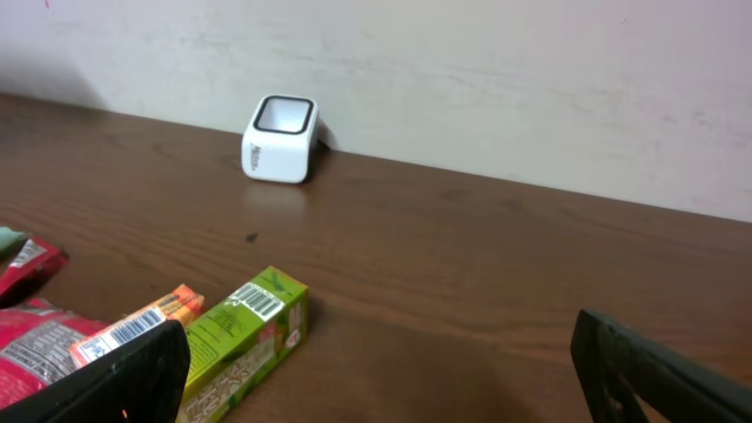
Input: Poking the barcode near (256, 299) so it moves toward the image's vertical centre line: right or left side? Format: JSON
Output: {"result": "left"}
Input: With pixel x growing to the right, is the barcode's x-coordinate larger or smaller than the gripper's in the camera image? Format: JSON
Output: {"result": "smaller"}
